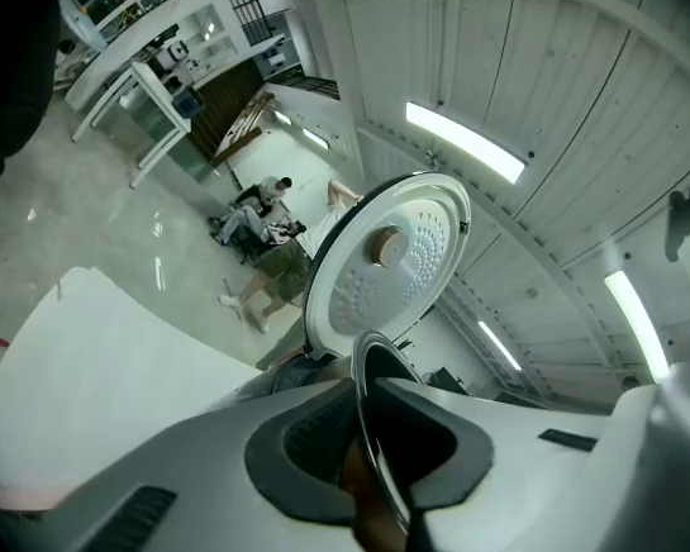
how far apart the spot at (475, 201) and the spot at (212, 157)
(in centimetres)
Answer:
It's about 472.8 centimetres.
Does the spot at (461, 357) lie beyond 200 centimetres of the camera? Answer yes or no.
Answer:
Yes.
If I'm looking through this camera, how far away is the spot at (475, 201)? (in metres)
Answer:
I'd say 1.755 metres.
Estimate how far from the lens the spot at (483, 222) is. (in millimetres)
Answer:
The depth is 2031 millimetres.
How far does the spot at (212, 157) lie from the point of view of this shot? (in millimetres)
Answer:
It's roughly 3244 millimetres from the lens.
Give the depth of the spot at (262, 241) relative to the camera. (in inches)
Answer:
The spot at (262, 241) sits about 106.4 inches away.
